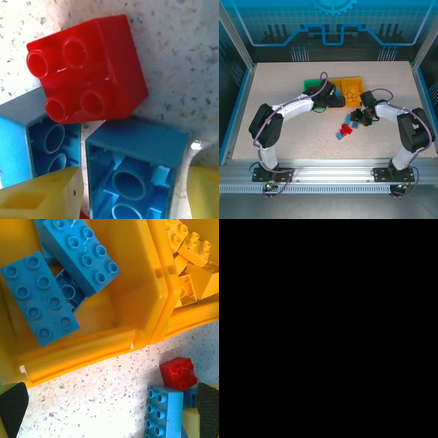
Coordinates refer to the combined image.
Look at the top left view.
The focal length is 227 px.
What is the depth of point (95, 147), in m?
0.077
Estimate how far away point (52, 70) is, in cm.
7.3
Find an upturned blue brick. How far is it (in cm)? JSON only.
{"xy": [130, 150], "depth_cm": 6.8}
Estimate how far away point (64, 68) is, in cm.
7.4
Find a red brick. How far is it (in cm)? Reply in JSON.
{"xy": [90, 74], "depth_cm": 7.0}
